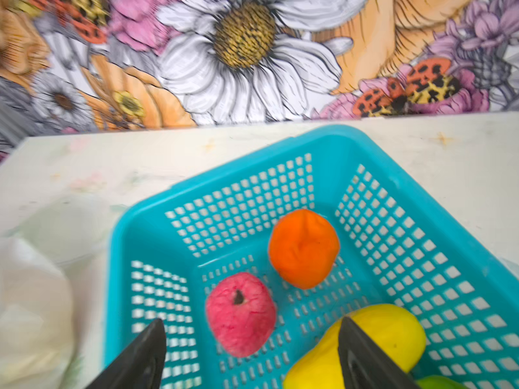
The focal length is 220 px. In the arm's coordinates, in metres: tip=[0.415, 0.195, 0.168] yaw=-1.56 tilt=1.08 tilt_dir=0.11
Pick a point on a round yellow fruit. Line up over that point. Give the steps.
Round yellow fruit: pixel (392, 327)
Where the gripper would land: (276, 351)
Error right in the image: about 0.096 m
Error up in the image: about 0.011 m
Image right, in the arm's axes = (cos(yaw), sin(yaw)) = (cos(-1.56), sin(-1.56)) = (0.011, -1.000)
Image up, in the arm's axes = (-sin(yaw), cos(yaw)) = (1.000, 0.011)
Move = error right * image right + error up * image up = 0.096 * (0.011, -1.000) + 0.011 * (1.000, 0.011) = (0.012, -0.096) m
Goal = tip + move = (0.415, 0.195) + (0.012, -0.096) = (0.427, 0.099) m
Distance to move = sqrt(0.012^2 + (-0.096)^2) = 0.097 m
Lined up before the move (within 0.02 m)? 0.097 >= 0.02, so no
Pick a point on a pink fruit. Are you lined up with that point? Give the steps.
Pink fruit: pixel (241, 312)
Where the gripper would land: (276, 351)
Error right in the image: about -0.024 m
Error up in the image: about 0.024 m
Image right, in the arm's axes = (cos(yaw), sin(yaw)) = (cos(-1.56), sin(-1.56)) = (0.011, -1.000)
Image up, in the arm's axes = (-sin(yaw), cos(yaw)) = (1.000, 0.011)
Move = error right * image right + error up * image up = -0.024 * (0.011, -1.000) + 0.024 * (1.000, 0.011) = (0.024, 0.024) m
Goal = tip + move = (0.415, 0.195) + (0.024, 0.024) = (0.439, 0.219) m
Distance to move = sqrt(0.024^2 + 0.024^2) = 0.034 m
Lined up (within 0.02 m)? 0.034 >= 0.02, so no
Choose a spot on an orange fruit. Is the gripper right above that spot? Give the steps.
Orange fruit: pixel (304, 246)
Where the gripper would land: (276, 351)
Error right in the image: about 0.036 m
Error up in the image: about 0.073 m
Image right, in the arm's axes = (cos(yaw), sin(yaw)) = (cos(-1.56), sin(-1.56)) = (0.011, -1.000)
Image up, in the arm's axes = (-sin(yaw), cos(yaw)) = (1.000, 0.011)
Move = error right * image right + error up * image up = 0.036 * (0.011, -1.000) + 0.073 * (1.000, 0.011) = (0.073, -0.035) m
Goal = tip + move = (0.415, 0.195) + (0.073, -0.035) = (0.488, 0.160) m
Distance to move = sqrt(0.073^2 + (-0.035)^2) = 0.081 m
Lined up (within 0.02 m)? 0.081 >= 0.02, so no
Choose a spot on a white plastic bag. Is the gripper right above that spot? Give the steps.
White plastic bag: pixel (9, 327)
Where the gripper would land: (276, 351)
Error right in the image: about -0.223 m
Error up in the image: about 0.015 m
Image right, in the arm's axes = (cos(yaw), sin(yaw)) = (cos(-1.56), sin(-1.56)) = (0.011, -1.000)
Image up, in the arm's axes = (-sin(yaw), cos(yaw)) = (1.000, 0.011)
Move = error right * image right + error up * image up = -0.223 * (0.011, -1.000) + 0.015 * (1.000, 0.011) = (0.013, 0.223) m
Goal = tip + move = (0.415, 0.195) + (0.013, 0.223) = (0.428, 0.418) m
Distance to move = sqrt(0.013^2 + 0.223^2) = 0.223 m
Lined up (within 0.02 m)? 0.223 >= 0.02, so no
